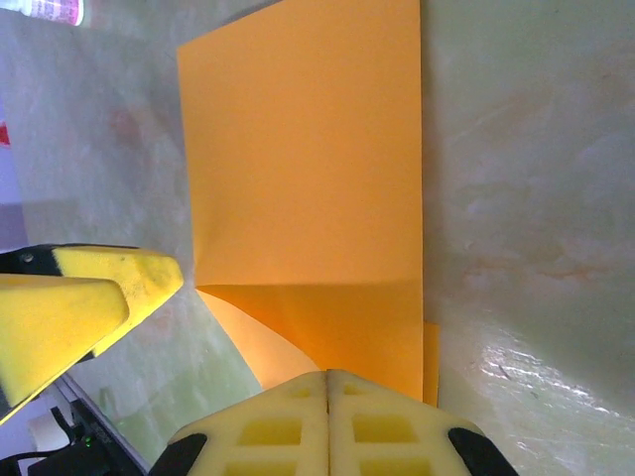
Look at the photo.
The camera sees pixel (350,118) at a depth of 12.6 cm.
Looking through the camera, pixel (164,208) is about 23.3 cm away.
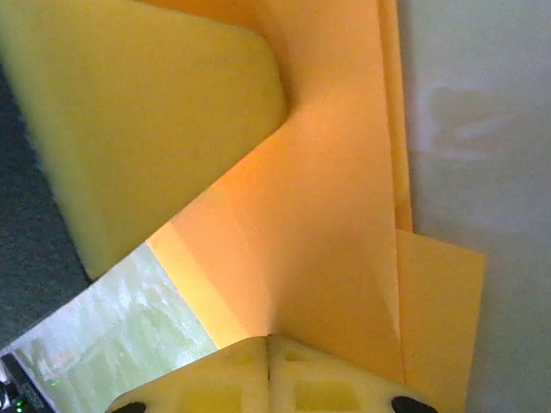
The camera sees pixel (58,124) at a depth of 4.2 cm.
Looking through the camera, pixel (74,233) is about 4.5 cm away.
